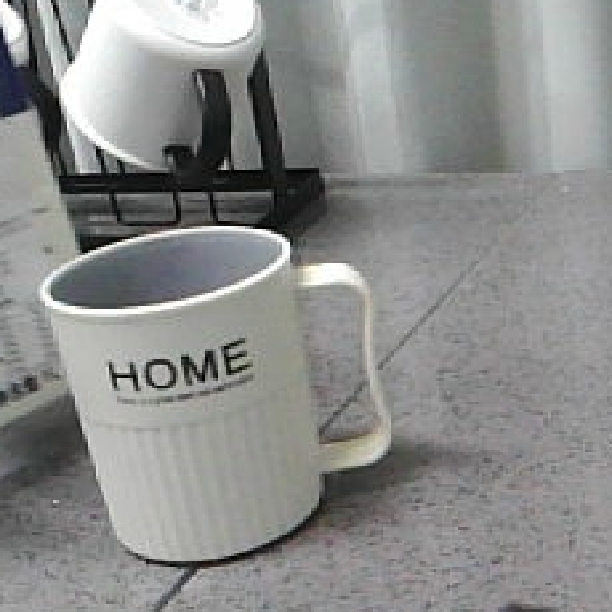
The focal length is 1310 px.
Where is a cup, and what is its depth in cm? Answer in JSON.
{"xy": [176, 331], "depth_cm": 41.1}
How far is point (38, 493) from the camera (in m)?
0.511
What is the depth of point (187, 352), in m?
0.414
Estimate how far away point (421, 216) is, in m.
0.783
